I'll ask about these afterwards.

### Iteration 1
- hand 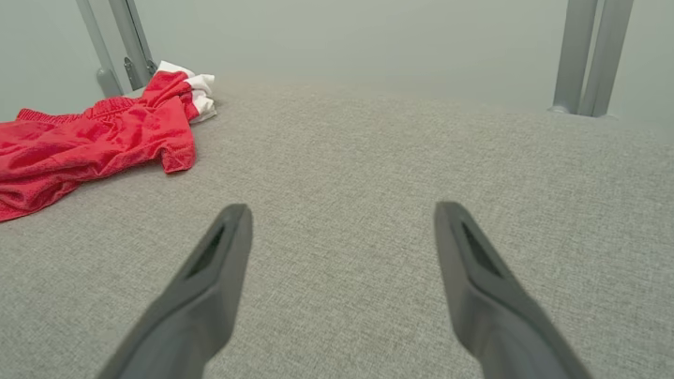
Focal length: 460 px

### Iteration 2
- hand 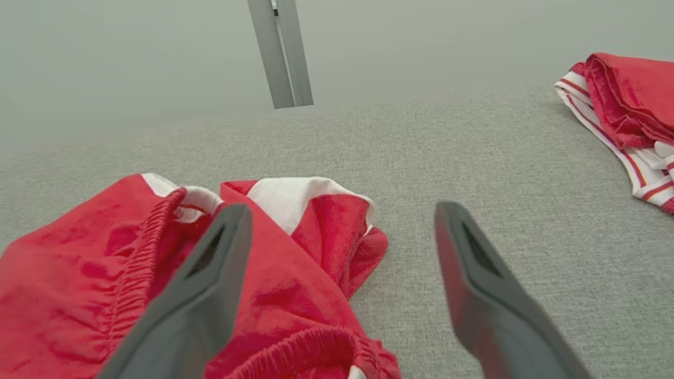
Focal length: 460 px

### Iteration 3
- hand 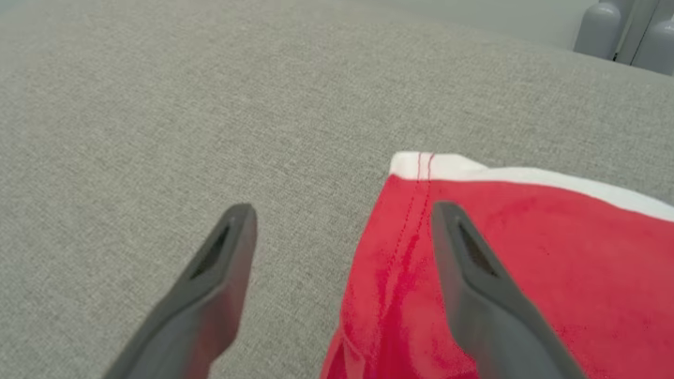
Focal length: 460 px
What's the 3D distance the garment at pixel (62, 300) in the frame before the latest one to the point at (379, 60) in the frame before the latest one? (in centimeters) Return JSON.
{"value_cm": 68.6}
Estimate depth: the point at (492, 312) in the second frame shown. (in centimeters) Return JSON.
{"value_cm": 7.9}
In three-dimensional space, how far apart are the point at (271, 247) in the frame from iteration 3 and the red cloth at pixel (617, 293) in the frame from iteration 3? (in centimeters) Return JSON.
{"value_cm": 13.8}
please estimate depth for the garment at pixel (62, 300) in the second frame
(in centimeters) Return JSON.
{"value_cm": 18.1}
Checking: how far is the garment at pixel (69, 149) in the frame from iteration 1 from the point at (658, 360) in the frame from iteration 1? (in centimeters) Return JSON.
{"value_cm": 42.3}
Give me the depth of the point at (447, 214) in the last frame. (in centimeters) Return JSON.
{"value_cm": 10.1}
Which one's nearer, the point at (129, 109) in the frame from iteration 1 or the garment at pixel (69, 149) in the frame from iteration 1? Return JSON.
{"value": "garment at pixel (69, 149) in the frame from iteration 1"}
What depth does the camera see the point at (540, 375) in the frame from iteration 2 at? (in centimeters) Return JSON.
{"value_cm": 6.7}
